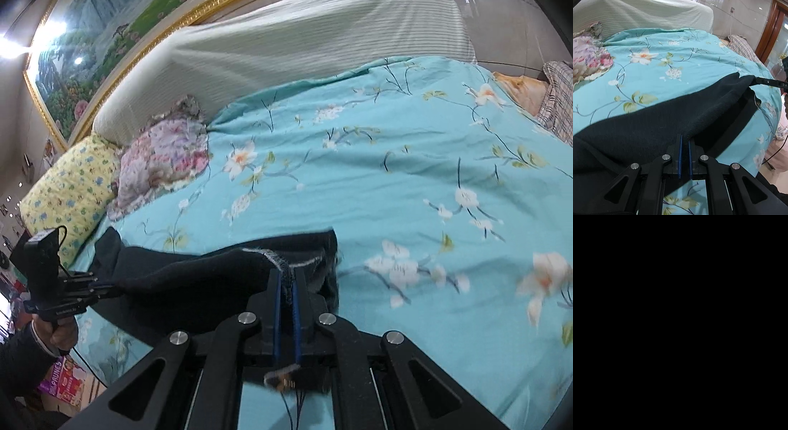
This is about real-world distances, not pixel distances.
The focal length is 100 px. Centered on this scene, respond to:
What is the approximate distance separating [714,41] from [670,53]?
462mm

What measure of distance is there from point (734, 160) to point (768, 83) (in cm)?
22.0

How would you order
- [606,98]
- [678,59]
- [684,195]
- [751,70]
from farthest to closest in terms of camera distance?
[751,70]
[678,59]
[606,98]
[684,195]

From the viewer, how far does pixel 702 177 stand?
6.1cm

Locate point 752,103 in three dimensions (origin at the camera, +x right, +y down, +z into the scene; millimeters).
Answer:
(212, -15, 249)

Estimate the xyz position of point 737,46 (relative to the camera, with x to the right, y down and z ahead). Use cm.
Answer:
(79.6, -88.1, 109.9)

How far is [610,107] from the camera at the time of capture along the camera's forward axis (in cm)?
21.0

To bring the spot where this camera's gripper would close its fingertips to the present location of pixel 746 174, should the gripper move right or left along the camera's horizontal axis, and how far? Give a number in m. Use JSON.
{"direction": "right", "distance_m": 0.040}

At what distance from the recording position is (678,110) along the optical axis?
0.21m

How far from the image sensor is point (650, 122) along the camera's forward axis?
185 mm

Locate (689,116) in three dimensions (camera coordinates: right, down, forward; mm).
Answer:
(17, 17, 199)

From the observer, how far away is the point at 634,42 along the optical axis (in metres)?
0.37

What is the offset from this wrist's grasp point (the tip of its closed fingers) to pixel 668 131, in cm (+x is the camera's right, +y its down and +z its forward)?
(-2.7, 0.3, 4.8)

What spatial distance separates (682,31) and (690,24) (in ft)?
0.37

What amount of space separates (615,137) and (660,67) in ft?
0.88

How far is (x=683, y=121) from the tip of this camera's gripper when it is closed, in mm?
63

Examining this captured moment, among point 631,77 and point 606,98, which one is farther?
point 631,77

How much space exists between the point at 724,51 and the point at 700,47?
0.586 feet

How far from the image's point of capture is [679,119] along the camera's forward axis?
193mm

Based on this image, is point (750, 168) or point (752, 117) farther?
point (752, 117)

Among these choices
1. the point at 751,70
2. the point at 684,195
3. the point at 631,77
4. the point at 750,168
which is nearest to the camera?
the point at 684,195

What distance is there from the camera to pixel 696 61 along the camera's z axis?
0.37 meters

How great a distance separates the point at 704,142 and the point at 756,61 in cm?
164.0

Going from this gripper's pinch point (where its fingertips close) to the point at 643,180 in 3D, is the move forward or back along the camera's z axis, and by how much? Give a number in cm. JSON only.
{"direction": "back", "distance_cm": 7.0}

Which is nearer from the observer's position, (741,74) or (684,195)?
(684,195)

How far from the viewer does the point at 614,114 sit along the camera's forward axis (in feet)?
0.66

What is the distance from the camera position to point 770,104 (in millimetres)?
284
